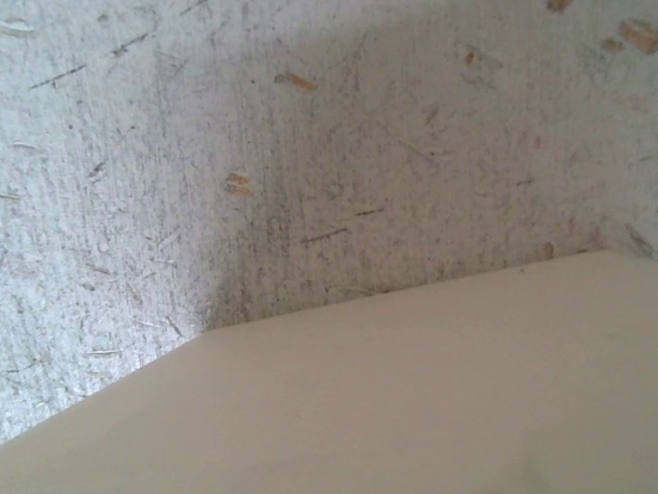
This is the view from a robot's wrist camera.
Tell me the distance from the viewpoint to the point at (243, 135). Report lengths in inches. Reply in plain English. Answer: The estimated depth of the point at (243, 135) from the camera is 3.6 in.
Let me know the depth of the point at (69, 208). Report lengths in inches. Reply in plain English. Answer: The range from the camera to the point at (69, 208) is 4.1 in.
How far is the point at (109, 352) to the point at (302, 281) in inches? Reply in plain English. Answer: The Euclidean distance from the point at (109, 352) to the point at (302, 281) measures 2.1 in.
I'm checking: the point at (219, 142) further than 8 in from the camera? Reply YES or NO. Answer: NO
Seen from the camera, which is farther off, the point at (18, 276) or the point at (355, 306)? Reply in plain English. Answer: Of the pair the point at (18, 276) and the point at (355, 306), the one farther out is the point at (18, 276).
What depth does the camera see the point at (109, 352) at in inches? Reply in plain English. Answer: Measured from the camera, the point at (109, 352) is 4.4 in away.
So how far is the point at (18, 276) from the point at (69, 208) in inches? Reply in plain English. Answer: The 3D distance between the point at (18, 276) and the point at (69, 208) comes to 0.9 in.
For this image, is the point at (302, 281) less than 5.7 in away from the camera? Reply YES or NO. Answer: YES
